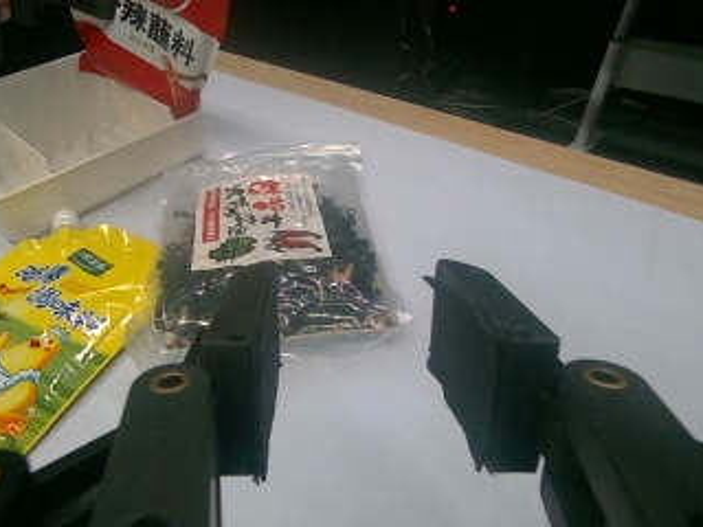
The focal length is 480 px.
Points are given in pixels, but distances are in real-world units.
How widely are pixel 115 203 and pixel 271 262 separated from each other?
204 millimetres

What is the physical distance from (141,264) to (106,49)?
0.796 feet

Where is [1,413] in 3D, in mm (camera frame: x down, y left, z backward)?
(88, 205, -263)

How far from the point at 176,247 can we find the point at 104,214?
12.1 cm

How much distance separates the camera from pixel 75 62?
0.475m

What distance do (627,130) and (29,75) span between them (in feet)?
6.565

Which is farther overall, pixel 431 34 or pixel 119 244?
pixel 431 34

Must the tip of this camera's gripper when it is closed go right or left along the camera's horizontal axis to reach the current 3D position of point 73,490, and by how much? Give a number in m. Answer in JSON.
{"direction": "left", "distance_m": 0.036}

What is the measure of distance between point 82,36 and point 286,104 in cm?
23.1

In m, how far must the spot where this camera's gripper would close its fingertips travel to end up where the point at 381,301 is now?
0.214

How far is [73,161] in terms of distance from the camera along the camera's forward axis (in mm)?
489

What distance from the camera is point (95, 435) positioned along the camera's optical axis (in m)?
0.271

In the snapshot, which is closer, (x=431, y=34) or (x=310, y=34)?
(x=310, y=34)

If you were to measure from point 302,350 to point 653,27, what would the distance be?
5.819 feet

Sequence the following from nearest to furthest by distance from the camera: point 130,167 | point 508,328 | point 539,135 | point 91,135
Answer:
point 508,328
point 130,167
point 91,135
point 539,135

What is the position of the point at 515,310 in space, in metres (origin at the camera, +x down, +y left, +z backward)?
(0.008, -0.026, -0.080)

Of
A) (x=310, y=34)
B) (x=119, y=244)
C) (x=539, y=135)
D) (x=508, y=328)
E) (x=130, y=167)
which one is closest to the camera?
(x=508, y=328)

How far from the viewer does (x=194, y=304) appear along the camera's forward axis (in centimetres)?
31.2

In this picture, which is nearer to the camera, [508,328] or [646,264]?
[508,328]

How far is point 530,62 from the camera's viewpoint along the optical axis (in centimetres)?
180.1

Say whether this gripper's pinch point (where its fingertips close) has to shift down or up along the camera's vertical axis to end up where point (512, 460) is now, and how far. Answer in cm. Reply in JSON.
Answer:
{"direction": "down", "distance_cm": 2.5}

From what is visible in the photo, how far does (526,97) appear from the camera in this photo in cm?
191.9

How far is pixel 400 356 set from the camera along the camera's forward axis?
315 mm

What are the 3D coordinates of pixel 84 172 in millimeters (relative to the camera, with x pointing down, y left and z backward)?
(-80, 233, -399)

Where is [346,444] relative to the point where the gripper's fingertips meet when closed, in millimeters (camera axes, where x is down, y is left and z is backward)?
(96, 4, -158)

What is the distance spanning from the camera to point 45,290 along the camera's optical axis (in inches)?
12.80

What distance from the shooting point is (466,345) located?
8.3 cm
